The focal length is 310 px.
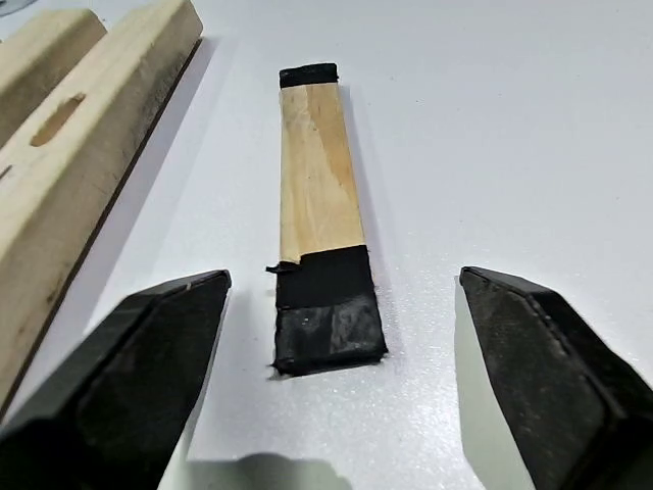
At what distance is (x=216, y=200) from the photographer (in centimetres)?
13.1

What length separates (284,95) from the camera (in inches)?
5.69

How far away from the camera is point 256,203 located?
0.129 metres

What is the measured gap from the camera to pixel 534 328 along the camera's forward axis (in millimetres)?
63

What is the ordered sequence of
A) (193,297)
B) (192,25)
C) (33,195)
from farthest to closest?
(192,25) > (33,195) > (193,297)

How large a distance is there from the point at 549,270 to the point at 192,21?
9.35 inches

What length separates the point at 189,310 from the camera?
0.075m

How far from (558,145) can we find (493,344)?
0.338 ft

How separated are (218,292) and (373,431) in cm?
5.7

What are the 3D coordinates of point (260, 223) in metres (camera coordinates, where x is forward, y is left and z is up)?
(0.123, 0.030, 0.015)

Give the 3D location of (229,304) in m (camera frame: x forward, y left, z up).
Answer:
(0.107, 0.037, -0.015)

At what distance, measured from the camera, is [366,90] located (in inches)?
6.23

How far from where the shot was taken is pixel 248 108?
0.535 ft

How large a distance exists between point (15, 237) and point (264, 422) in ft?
0.316

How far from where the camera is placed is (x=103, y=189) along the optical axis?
5.09 inches

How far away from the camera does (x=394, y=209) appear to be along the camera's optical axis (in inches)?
4.79

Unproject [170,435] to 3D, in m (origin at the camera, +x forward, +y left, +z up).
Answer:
(0.067, 0.036, -0.038)

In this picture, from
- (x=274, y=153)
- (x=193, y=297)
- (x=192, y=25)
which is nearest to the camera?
(x=193, y=297)

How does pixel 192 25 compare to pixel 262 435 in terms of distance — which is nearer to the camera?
pixel 262 435

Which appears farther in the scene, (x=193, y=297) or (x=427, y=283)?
(x=427, y=283)

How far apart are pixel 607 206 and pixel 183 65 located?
232mm

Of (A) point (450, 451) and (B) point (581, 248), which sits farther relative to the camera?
(B) point (581, 248)
